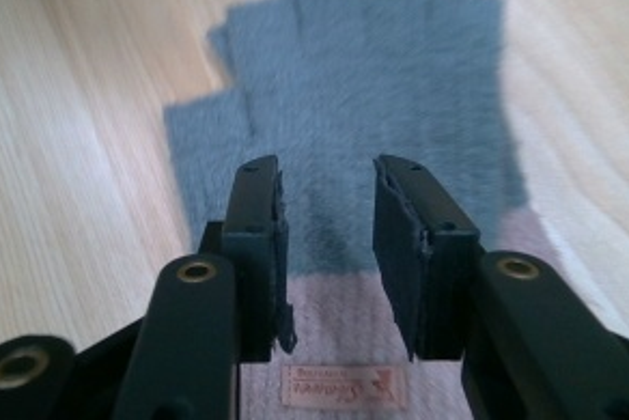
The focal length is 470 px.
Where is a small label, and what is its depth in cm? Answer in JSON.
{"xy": [339, 388], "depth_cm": 15.0}
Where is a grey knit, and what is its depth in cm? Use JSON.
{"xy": [371, 87], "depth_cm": 16.2}
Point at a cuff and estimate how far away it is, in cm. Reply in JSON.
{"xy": [350, 330], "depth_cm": 15.4}
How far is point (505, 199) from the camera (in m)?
0.160
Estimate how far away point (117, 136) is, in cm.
17.3
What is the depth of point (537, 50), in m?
0.172
